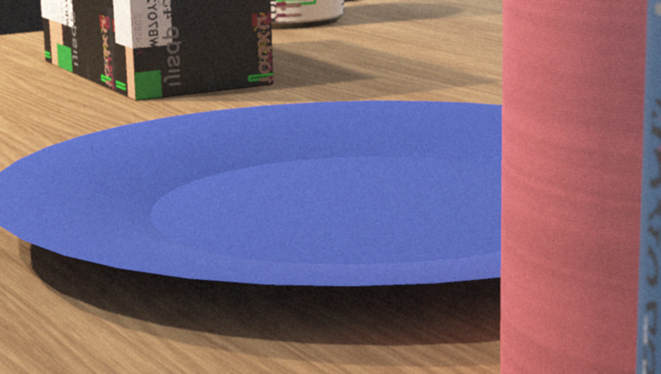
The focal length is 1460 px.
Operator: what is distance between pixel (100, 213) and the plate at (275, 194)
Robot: 2.5 inches
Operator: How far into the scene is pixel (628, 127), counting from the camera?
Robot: 10.1 inches
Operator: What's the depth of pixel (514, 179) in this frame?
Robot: 11.2 inches
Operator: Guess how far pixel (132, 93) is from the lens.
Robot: 25.0 inches
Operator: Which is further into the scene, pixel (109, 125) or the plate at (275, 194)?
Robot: Pixel (109, 125)
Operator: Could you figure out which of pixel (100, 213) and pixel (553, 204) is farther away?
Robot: Pixel (100, 213)
